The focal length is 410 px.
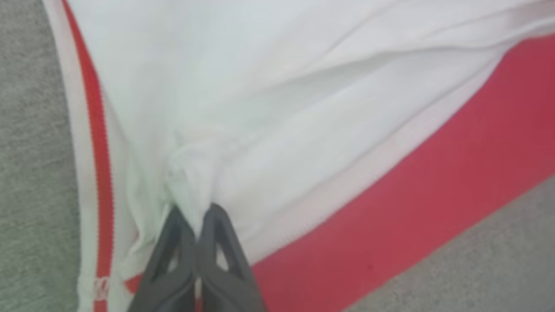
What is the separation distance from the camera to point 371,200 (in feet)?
0.44

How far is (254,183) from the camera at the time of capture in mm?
112

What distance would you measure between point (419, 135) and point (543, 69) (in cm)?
5.6

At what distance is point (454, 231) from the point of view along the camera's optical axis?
5.78 inches

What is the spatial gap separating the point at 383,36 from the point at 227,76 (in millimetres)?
48

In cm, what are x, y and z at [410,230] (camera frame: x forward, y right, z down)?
(14.0, 4.3, 2.5)

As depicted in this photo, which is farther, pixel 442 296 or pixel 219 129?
pixel 442 296

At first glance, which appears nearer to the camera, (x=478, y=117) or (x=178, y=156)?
(x=178, y=156)

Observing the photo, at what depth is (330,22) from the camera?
123 mm

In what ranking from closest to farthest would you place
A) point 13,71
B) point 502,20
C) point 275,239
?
point 13,71 < point 275,239 < point 502,20

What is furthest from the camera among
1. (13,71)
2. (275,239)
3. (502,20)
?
(502,20)

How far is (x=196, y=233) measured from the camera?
92 mm

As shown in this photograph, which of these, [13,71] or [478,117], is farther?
[478,117]

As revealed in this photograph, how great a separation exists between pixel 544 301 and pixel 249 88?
0.473ft

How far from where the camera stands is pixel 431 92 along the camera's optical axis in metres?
0.14

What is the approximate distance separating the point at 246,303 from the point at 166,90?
0.201 ft

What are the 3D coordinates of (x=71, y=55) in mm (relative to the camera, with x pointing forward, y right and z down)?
(101, -53, -26)

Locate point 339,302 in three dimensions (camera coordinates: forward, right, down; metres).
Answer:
(0.131, 0.020, 0.047)

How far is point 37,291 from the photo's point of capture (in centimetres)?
9.5

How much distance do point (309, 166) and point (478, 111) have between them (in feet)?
0.22

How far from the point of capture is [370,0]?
0.13 metres

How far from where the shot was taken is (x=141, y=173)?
10.3 centimetres

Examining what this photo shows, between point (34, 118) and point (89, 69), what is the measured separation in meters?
0.02
